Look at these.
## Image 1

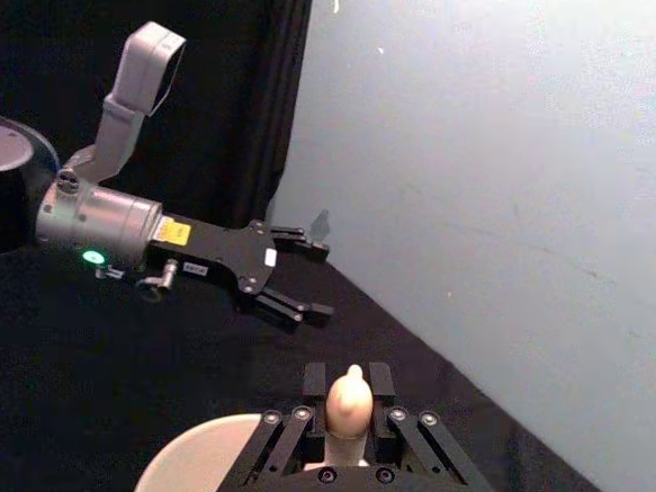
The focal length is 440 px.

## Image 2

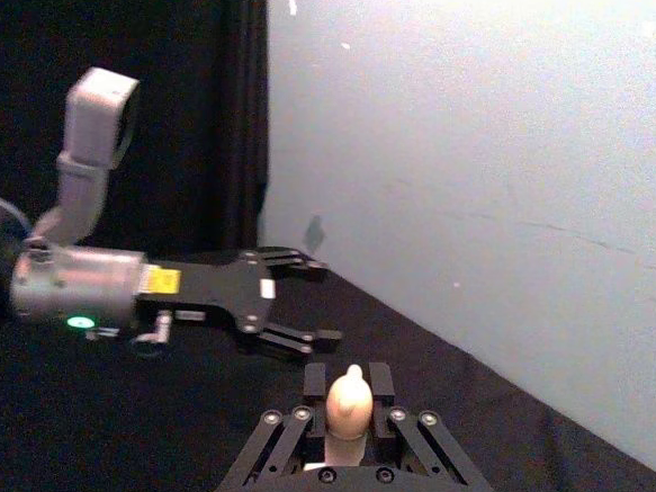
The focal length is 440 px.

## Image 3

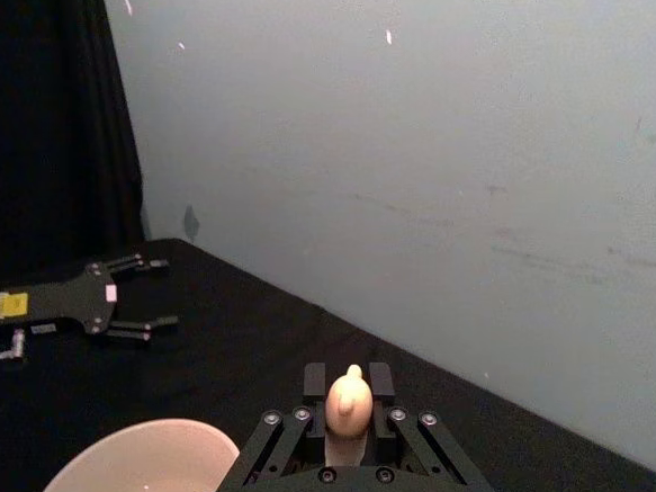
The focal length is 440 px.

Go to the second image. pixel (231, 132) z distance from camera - 89.8cm
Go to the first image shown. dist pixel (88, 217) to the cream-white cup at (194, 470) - 18.4cm
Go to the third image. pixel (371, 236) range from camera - 54.9cm
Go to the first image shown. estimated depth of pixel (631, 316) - 39.3cm
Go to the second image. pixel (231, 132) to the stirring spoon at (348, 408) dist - 83.3cm
